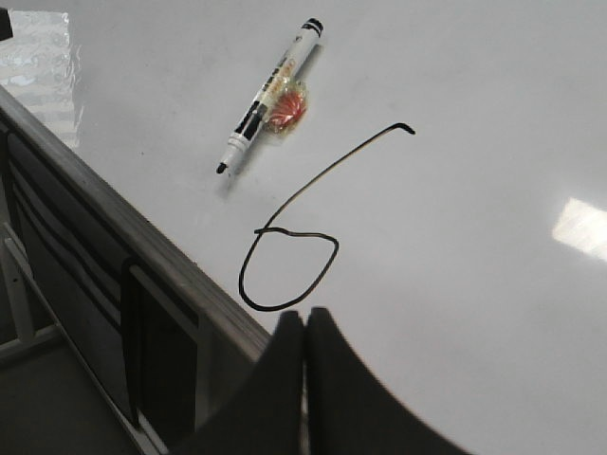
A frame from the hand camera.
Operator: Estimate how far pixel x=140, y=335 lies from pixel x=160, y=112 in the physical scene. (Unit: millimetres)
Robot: approximately 262 millimetres
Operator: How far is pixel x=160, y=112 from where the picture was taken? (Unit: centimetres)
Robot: approximately 41.2 centimetres
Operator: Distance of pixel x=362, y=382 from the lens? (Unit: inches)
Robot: approximately 3.1 inches
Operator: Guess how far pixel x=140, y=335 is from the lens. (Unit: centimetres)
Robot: approximately 53.0 centimetres
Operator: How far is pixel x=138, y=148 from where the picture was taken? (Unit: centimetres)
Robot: approximately 40.2 centimetres
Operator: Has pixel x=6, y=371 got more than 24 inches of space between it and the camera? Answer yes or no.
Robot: yes
